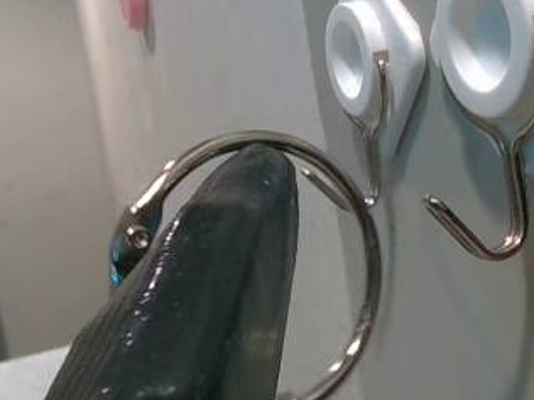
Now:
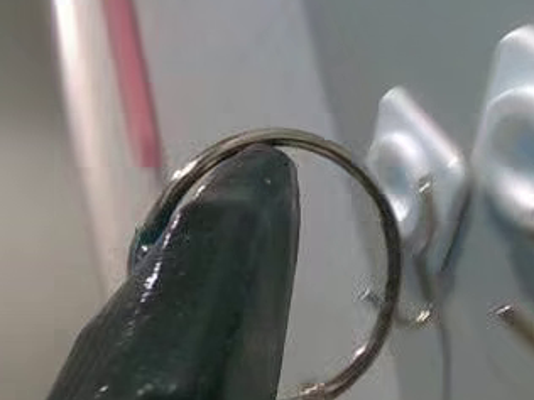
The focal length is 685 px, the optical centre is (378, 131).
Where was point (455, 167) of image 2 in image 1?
[414, 42]
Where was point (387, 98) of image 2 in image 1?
out of view
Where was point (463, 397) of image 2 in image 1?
[406, 285]
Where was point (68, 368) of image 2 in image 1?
on the gripper
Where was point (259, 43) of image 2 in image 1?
out of view
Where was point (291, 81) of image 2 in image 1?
out of view
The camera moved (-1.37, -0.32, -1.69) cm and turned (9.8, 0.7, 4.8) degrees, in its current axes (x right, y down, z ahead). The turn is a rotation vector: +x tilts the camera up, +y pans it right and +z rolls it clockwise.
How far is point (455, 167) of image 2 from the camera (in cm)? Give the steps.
In image 1: (414, 42)
Lens distortion: small
Without the rotation = (414, 42) rotated by (-9.8, -0.7, -4.8) degrees = (403, 157)
Parallax in x = 403 - 455 = -52 px
Pixels from centre = 403 - 378 = 25 px
Depth = (focal length × move right - pixels from centre × move ahead) / parallax = (685 × (-1.37) - 25 × (-1.69)) / (-52) = (-938.45 - (-42.25)) / (-52) = -896.2 / (-52) = 17.2 cm
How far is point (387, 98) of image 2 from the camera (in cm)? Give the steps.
In image 1: out of view, so can't triangulate
Depth ≈ 19.4 cm
